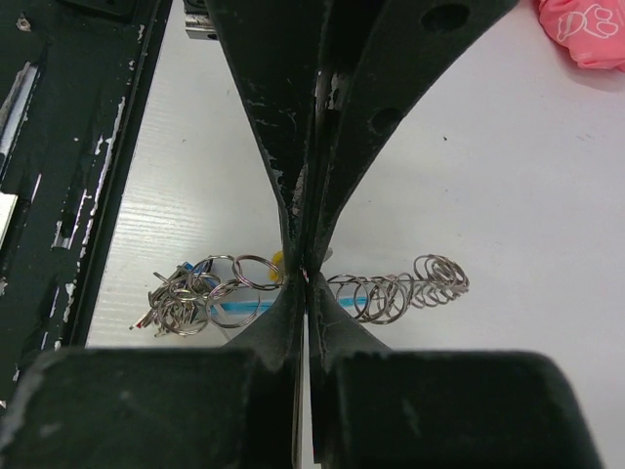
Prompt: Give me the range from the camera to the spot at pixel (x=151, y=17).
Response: about 31.3 cm

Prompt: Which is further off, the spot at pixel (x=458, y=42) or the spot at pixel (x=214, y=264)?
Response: the spot at pixel (x=214, y=264)

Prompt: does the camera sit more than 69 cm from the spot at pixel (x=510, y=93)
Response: no

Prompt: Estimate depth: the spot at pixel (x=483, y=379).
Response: about 3.2 cm

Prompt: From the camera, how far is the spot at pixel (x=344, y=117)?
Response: about 9.0 cm

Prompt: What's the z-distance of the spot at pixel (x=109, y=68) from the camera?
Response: about 29.0 cm

